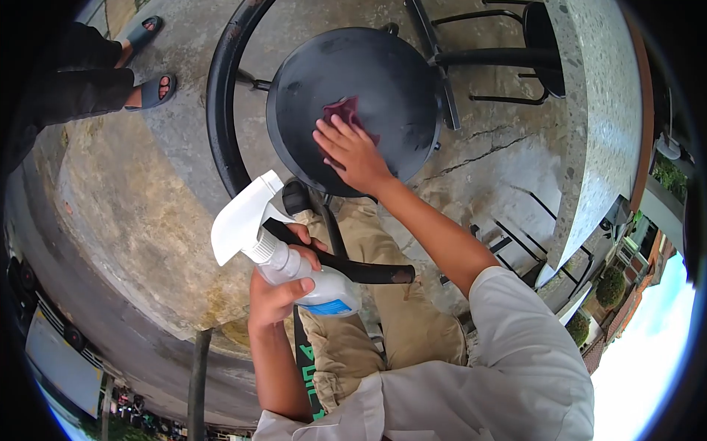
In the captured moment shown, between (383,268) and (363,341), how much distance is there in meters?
0.317

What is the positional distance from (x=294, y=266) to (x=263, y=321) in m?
0.092

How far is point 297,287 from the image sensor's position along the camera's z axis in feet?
0.735

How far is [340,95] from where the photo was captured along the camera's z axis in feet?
1.894

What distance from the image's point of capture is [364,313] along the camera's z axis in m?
1.436

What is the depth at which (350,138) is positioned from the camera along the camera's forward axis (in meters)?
0.420

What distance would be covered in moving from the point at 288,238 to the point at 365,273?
0.125 metres

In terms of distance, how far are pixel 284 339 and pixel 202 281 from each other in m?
1.319

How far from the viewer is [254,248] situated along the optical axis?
0.182m

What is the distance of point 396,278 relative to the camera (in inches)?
13.90

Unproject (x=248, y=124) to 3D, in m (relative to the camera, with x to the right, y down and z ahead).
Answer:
(-0.396, -0.367, 0.741)

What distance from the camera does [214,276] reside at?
124.6 cm

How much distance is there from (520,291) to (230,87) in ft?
1.411

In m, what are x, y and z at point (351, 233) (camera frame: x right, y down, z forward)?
(-0.008, 0.051, 0.869)

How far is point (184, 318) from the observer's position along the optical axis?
4.449 ft

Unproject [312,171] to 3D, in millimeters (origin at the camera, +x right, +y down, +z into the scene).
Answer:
(-116, -141, 639)

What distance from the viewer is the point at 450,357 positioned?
0.410 meters
